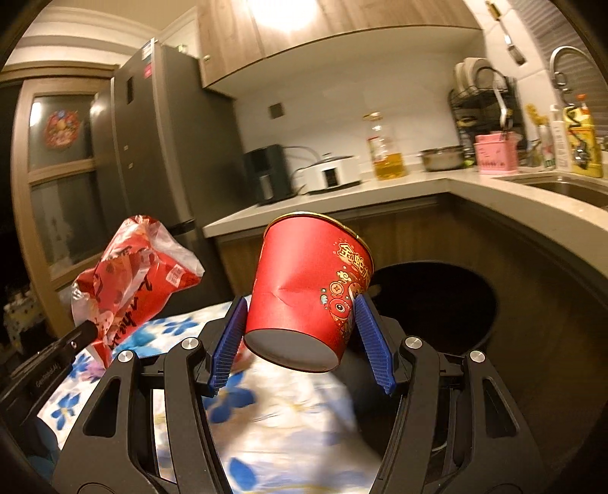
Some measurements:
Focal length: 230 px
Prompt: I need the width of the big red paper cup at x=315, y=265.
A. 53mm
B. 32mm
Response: A

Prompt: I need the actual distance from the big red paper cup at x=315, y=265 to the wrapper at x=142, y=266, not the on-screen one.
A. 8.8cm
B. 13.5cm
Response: B

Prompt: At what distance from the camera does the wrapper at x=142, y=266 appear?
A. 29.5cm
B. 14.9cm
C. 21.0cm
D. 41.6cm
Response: B

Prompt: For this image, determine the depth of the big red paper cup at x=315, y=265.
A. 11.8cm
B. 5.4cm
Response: A

